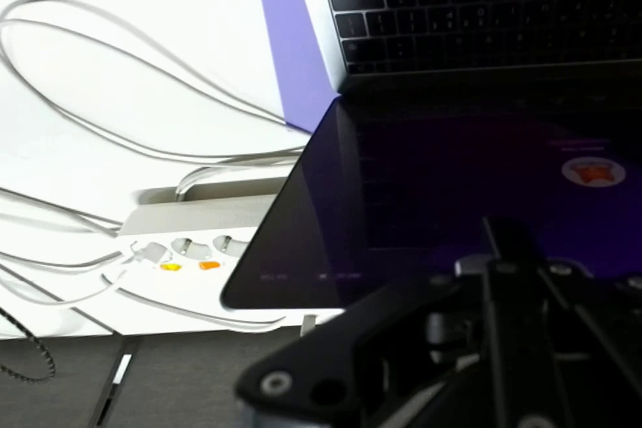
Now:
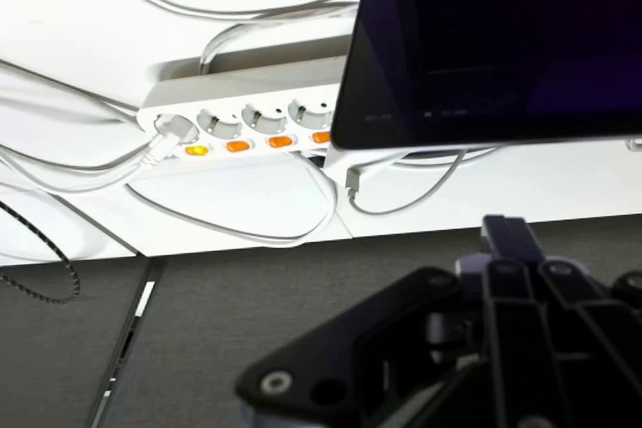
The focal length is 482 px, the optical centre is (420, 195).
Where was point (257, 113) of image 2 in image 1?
[228, 238]
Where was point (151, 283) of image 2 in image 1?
[128, 356]
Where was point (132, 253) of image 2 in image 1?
[109, 331]
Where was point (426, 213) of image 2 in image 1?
hidden
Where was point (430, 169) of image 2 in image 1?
hidden
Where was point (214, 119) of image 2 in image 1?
[187, 240]
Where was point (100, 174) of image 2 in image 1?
[78, 272]
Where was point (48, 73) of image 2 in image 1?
[33, 195]
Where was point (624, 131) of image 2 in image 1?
hidden
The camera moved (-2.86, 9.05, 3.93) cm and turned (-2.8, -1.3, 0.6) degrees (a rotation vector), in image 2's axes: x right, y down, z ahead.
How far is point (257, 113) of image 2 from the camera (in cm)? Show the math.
Match in image 1: (228, 238)
Lens distortion: small
Corrected for the turn = (228, 238) rotated by (2.8, 1.3, -0.6) degrees = (241, 216)
Shift in y = 216 − 113 = 103 px
Pixels from centre = 216 − 195 = 21 px
Depth = (focal length × move down − pixels from centre × move ahead) / shift = (482 × 9.05 − 21 × 3.93) / 103 = (4362.1 − 82.53) / 103 = 4279.57 / 103 = 41.5 cm
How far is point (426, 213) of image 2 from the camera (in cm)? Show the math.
Match in image 1: hidden, so can't triangulate
Estimated depth ≈ 60.7 cm
